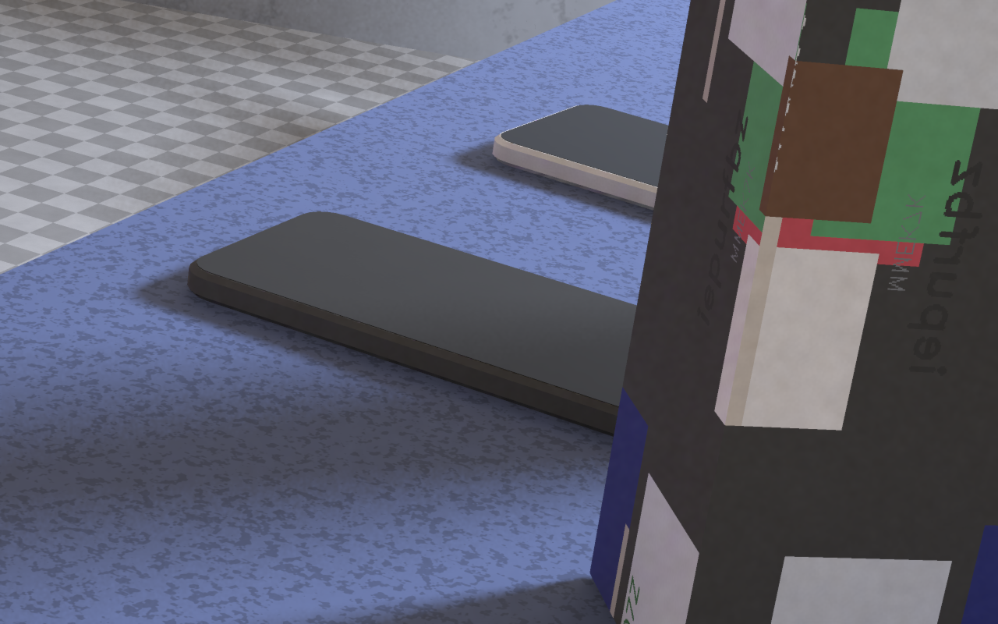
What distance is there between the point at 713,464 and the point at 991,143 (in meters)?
0.08

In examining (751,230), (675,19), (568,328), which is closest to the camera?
(751,230)

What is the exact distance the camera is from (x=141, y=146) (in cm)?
296.9

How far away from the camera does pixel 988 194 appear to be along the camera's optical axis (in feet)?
1.39

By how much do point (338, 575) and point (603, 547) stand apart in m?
0.06

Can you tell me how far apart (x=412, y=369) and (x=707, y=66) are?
179mm

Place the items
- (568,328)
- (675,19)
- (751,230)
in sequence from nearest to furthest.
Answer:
1. (751,230)
2. (568,328)
3. (675,19)

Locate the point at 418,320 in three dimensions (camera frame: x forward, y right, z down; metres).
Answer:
(0.617, -0.022, 0.002)

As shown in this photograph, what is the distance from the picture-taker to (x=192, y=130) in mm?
3063

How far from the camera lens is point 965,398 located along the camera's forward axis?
441mm

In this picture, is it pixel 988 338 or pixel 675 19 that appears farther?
pixel 675 19

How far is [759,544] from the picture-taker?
1.453 ft

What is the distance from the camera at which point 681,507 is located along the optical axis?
453 mm

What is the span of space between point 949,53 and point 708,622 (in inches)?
4.69

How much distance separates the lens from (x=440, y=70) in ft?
11.59

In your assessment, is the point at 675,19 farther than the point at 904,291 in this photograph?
Yes

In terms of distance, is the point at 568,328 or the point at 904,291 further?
the point at 568,328

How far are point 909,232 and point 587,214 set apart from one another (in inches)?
13.01

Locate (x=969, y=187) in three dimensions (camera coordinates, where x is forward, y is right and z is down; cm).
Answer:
(42.4, 8.7, -2.3)

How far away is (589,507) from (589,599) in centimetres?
4.7

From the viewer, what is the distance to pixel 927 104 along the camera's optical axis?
0.41m

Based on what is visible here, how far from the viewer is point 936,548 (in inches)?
17.81

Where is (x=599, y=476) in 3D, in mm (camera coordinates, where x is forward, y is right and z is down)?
(560, 25, 40)
